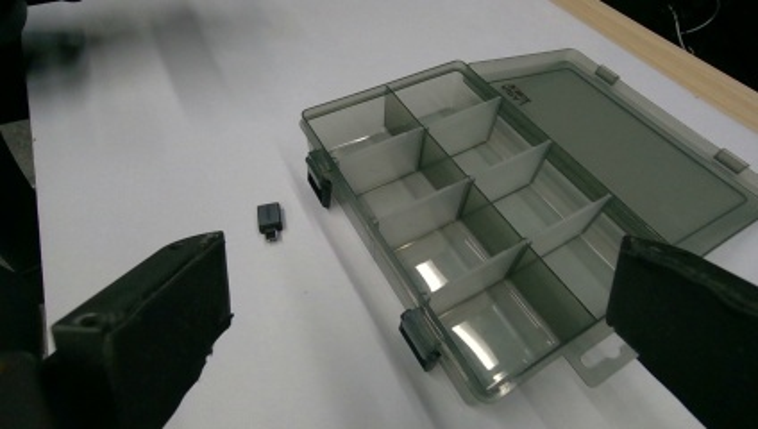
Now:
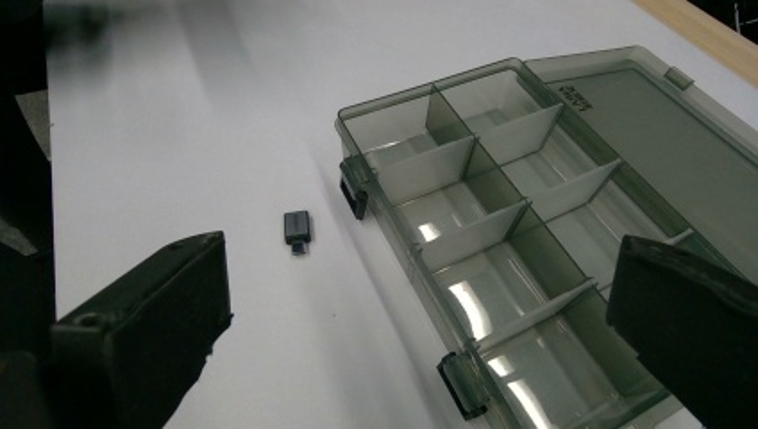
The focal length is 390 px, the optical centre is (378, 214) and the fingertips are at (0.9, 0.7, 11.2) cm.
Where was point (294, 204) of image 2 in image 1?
[266, 198]
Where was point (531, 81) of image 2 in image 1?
[476, 81]
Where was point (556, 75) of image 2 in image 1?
[499, 76]
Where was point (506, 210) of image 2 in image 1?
[452, 186]
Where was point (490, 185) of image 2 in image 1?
[442, 171]
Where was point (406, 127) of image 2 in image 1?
[366, 126]
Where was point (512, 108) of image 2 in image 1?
[461, 105]
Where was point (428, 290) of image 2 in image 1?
[387, 260]
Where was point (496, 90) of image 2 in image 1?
[445, 90]
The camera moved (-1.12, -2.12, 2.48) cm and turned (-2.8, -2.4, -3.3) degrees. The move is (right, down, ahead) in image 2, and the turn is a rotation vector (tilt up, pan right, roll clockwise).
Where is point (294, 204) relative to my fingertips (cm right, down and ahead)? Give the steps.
In image 1: (266, 198)
Lens distortion: small
Corrected for the turn = (266, 198) rotated by (2.8, 2.4, 3.3) degrees = (285, 173)
Shift in y = 173 - 204 = -31 px
Pixels from centre = 173 - 214 = -41 px
Depth = (focal length * move down - pixels from centre * move ahead) / shift = (390 * (-2.12) - (-41) * 2.48) / (-31) = (-826.8 - (-101.68)) / (-31) = -725.12 / (-31) = 23.4 cm
Right of the camera = (x - centre x) * depth / focal length = (294 - 378) * 23.4 / 390 = -5.0 cm
Down from the camera = (y - centre y) * depth / focal length = (204 - 214) * 23.4 / 390 = -0.6 cm
From the fingertips = (right, down, depth) - fingertips = (-5.0, -0.6, 23.4) - (0.9, 0.7, 11.2) = (-5.9, -1.3, 12.2) cm
Would closing now pinch that exact spot? no
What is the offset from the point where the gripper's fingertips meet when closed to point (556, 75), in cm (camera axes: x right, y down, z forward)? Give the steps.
In image 1: (499, 76)
Lens distortion: small
Corrected for the turn = (499, 76) rotated by (2.8, 2.4, 3.3) degrees = (528, 60)
Shift in x = 528 - 556 = -28 px
Pixels from centre = 528 - 378 = 150 px
Depth = (focal length * move right - pixels from centre * move ahead) / shift = (390 * (-1.12) - 150 * 2.48) / (-28) = (-436.8 - 372) / (-28) = -808.8 / (-28) = 28.9 cm
Right of the camera = (x - centre x) * depth / focal length = (556 - 378) * 28.9 / 390 = 13.2 cm
Down from the camera = (y - centre y) * depth / focal length = (75 - 214) * 28.9 / 390 = -10.3 cm
From the fingertips = (right, down, depth) - fingertips = (13.2, -10.3, 28.9) - (0.9, 0.7, 11.2) = (12.3, -11.0, 17.7) cm
Would closing now pinch that exact spot? no
